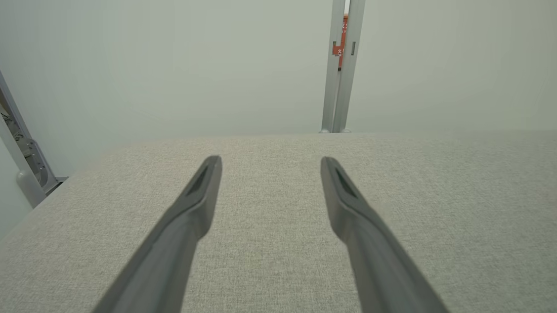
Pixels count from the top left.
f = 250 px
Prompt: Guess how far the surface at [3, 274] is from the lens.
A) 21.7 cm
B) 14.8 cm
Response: A

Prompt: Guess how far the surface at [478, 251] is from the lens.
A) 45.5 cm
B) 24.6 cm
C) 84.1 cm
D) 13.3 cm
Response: B

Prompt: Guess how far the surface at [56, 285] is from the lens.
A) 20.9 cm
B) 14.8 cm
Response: A

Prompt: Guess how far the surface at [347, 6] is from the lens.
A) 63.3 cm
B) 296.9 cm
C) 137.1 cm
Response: A

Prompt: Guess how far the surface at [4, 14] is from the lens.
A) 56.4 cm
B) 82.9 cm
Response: A

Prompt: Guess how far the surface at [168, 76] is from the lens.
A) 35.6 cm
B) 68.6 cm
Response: B

